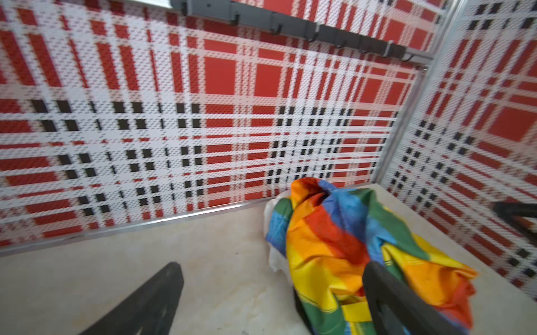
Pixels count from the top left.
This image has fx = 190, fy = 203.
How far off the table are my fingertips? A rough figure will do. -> 31 centimeters
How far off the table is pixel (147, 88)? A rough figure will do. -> 30 centimeters
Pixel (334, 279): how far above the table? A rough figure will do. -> 14 centimeters
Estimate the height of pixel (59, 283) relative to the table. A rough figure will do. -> 0 centimeters
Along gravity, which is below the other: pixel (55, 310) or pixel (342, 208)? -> pixel (55, 310)
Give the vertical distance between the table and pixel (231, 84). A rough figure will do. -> 32 centimeters
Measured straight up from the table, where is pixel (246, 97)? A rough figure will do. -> 30 centimeters
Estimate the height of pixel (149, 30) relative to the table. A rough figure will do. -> 40 centimeters
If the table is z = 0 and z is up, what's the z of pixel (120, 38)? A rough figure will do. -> 38 centimeters
